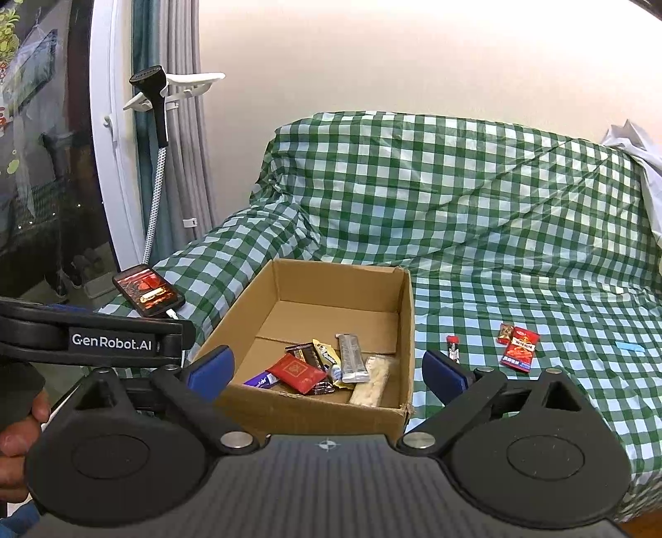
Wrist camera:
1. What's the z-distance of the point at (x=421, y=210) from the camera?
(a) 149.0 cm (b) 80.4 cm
b
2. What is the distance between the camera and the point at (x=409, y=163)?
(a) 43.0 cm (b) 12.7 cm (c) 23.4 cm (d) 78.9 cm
d
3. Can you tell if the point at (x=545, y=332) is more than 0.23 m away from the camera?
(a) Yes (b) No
a
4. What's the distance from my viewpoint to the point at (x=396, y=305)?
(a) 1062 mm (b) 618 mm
b
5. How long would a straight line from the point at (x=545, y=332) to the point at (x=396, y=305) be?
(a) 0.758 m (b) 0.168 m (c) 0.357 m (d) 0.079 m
c
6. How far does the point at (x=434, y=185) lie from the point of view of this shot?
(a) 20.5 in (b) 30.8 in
b
